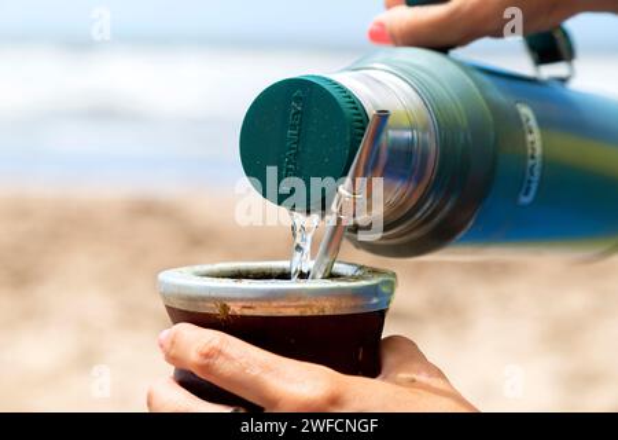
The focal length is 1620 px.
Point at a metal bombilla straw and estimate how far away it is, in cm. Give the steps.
Location: (349, 195)
Opposite edges: (316, 278), (383, 110)
Apparent span = √((383 - 316)² + (278 - 110)²) = 181 px
True span ≈ 7.2 cm
Distance from the camera = focal length × true span / apparent span = 1620 × 7.2 / 181 = 64.4 cm
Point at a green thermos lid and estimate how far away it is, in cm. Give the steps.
Location: (301, 138)
Opposite edges: (261, 193), (339, 84)
Apparent span = √((339 - 261)² + (193 - 84)²) = 134 px
True span ≈ 5.5 cm
Distance from the camera = focal length × true span / apparent span = 1620 × 5.5 / 134 = 66.5 cm
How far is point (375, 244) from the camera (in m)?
0.77
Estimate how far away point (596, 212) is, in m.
0.85
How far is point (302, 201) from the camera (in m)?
0.66
